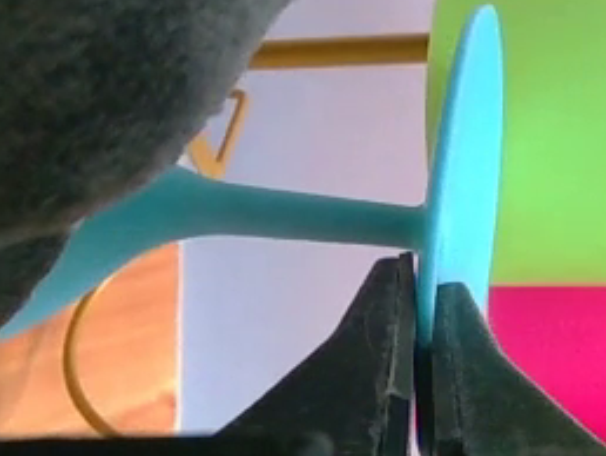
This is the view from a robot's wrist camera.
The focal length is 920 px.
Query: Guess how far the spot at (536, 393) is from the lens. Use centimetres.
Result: It's roughly 9.4 centimetres from the lens.
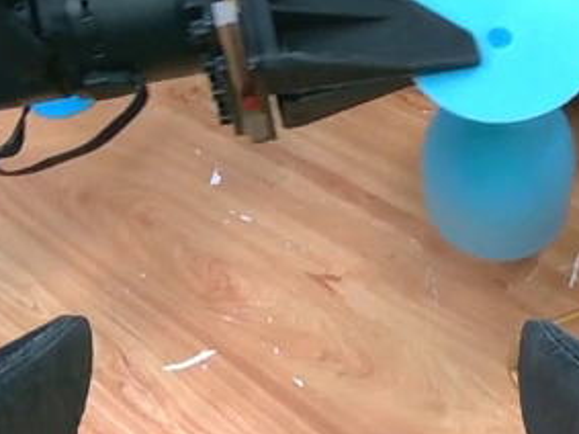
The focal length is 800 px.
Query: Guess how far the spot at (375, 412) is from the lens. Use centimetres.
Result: It's roughly 46.6 centimetres from the lens.
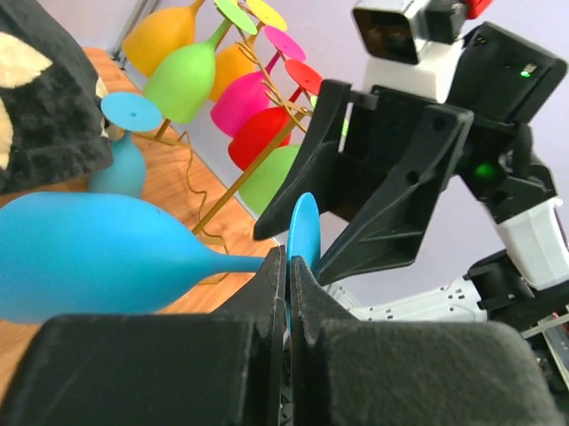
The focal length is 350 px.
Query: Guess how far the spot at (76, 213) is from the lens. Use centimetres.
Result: It's roughly 17.7 centimetres from the lens.
